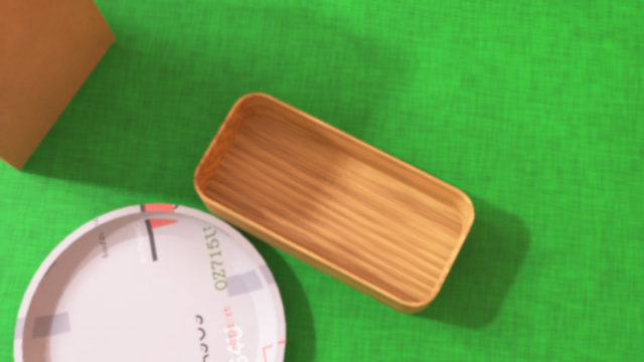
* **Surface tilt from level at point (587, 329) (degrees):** 0 deg
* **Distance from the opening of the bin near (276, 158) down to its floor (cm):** 3.4cm
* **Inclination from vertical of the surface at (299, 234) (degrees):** 90 deg
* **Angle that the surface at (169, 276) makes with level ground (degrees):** 0 deg
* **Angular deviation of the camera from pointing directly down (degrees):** 16 deg
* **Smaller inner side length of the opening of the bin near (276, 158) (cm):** 6.8cm
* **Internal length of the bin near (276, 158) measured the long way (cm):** 14.7cm
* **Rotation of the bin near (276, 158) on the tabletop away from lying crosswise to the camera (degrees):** 28 deg
